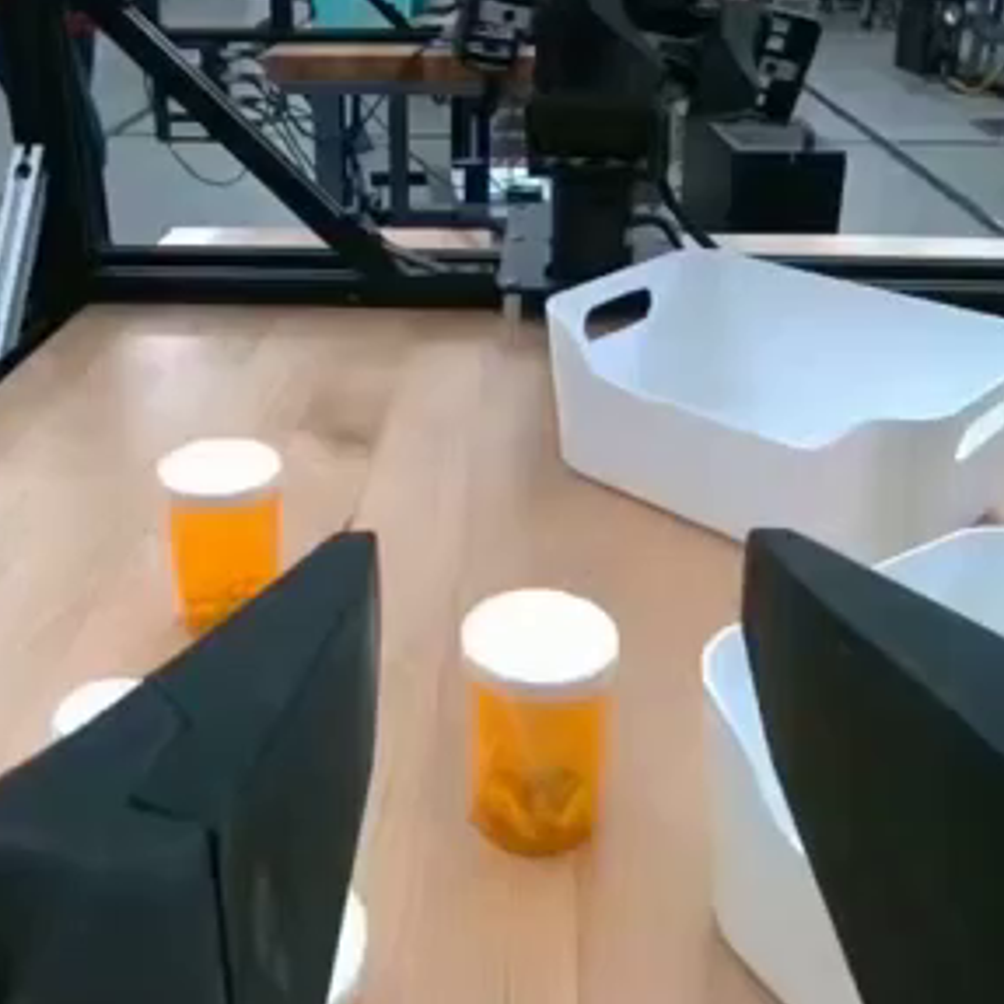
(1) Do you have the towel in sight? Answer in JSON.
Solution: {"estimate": false}
